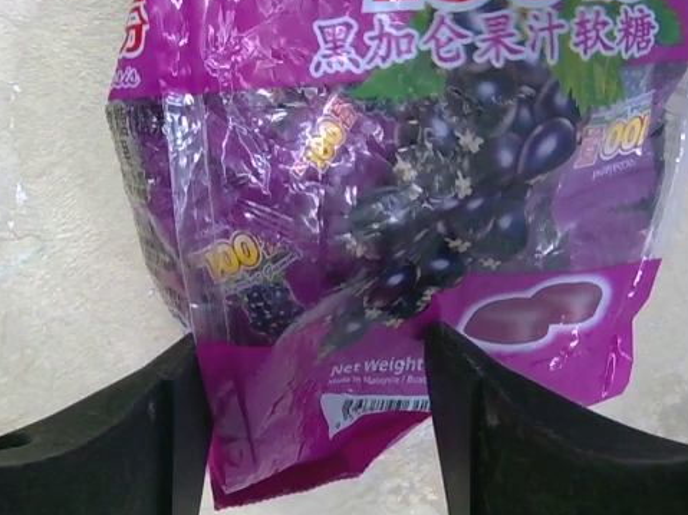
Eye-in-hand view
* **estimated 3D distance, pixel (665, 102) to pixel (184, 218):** 11.1 centimeters.
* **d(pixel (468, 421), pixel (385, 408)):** 6.3 centimeters.
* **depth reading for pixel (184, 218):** 10.7 centimeters.
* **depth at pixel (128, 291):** 17.2 centimeters.
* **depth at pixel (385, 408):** 16.3 centimeters.
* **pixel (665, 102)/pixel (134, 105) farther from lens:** Pixel (665, 102).
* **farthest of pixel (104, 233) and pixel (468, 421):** Pixel (104, 233).
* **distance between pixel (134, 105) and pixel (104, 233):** 7.1 centimeters.
